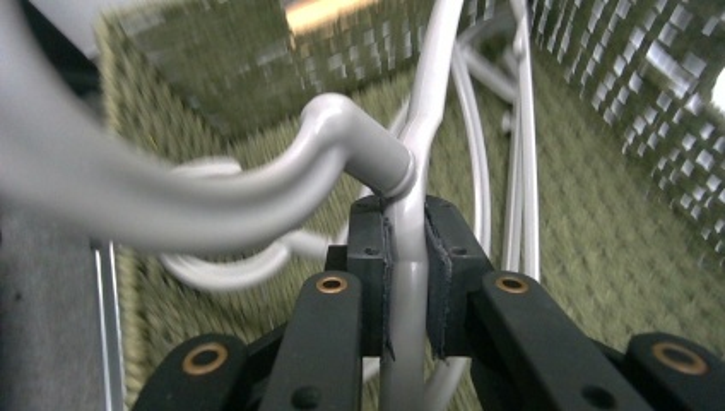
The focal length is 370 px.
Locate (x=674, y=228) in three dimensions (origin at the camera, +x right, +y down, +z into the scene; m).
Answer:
(0.179, 0.014, 0.210)

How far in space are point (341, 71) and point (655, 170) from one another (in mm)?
207

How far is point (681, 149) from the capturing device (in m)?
0.193

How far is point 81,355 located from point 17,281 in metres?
0.319

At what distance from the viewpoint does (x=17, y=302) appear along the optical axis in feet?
3.188

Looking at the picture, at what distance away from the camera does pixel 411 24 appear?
25.4 cm

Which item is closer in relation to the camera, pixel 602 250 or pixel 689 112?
pixel 689 112

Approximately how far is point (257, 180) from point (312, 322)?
0.025 meters

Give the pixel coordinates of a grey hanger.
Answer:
(407, 249)

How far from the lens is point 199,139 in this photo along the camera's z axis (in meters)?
0.242

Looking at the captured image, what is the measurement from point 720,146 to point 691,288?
7.7cm

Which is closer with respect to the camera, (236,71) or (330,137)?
(330,137)

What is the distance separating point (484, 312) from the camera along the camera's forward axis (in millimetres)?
67

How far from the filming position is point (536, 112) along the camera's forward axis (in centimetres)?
25.4

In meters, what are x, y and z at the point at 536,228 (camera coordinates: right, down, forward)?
(0.101, 0.014, 0.212)

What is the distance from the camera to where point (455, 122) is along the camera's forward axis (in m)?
0.259

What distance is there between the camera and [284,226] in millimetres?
66

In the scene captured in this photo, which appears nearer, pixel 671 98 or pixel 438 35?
pixel 438 35
